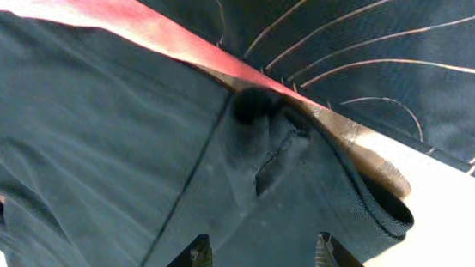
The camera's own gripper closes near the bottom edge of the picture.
Move the end effector until it points at the black fabric located at column 465, row 104 — how far in each direction, sideways and vertical?
Options: right 6.7 centimeters; up 4.8 centimeters | left 6.7 centimeters; down 4.8 centimeters | right 6.7 centimeters; down 4.8 centimeters | left 6.7 centimeters; up 4.8 centimeters

right 6.7 centimeters; up 4.8 centimeters

Along the gripper's forward direction, how far do the fingertips have left to the black fabric located at column 465, row 104, in centimetres?

1.9 centimeters

